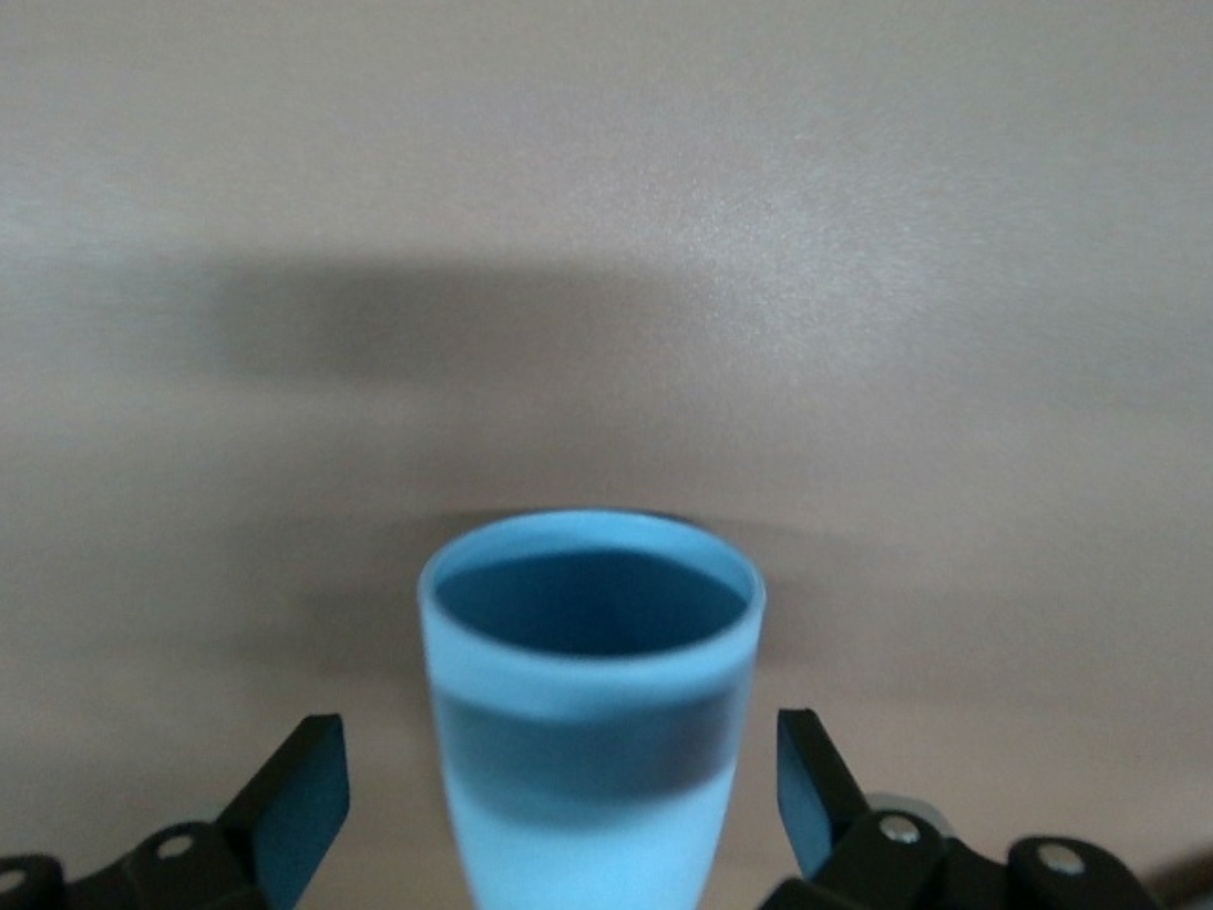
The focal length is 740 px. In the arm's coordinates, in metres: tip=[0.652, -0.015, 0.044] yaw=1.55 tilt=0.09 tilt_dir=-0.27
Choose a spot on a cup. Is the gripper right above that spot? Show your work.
Cup: pixel (592, 761)
Where the gripper would land: (563, 725)
Gap right in the image ≈ 0.006 m
Gap up in the image ≈ -0.004 m
Image right, in the arm's axes = (cos(yaw), sin(yaw)) = (cos(1.55), sin(1.55)) = (0.021, 1.000)
Image up, in the arm's axes = (-sin(yaw), cos(yaw)) = (-1.000, 0.021)
Move = gap right * image right + gap up * image up = 0.006 * (0.021, 1.000) + (-0.004) * (-1.000, 0.021) = (0.004, 0.006) m
Target = tip + move = (0.652, -0.015) + (0.004, 0.006) = (0.656, -0.009) m
Distance to move = sqrt(0.004^2 + 0.006^2) = 0.007 m
Lined up (within 0.02 m)? 0.007 < 0.02, so yes
